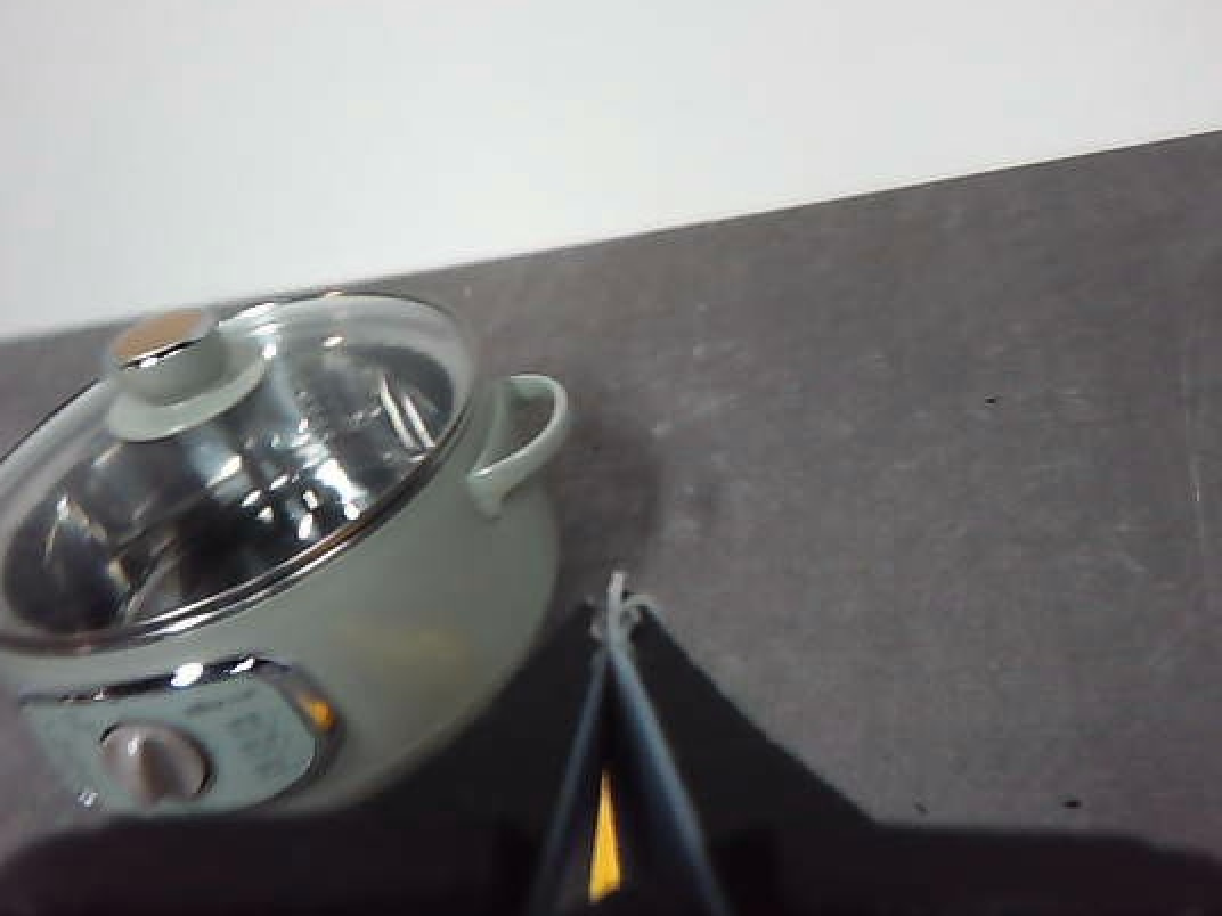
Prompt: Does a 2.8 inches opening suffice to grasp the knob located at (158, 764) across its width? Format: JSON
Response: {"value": true}

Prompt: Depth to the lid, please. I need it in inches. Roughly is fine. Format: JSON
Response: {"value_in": 21}

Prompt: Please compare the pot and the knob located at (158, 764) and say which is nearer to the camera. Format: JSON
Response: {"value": "knob"}

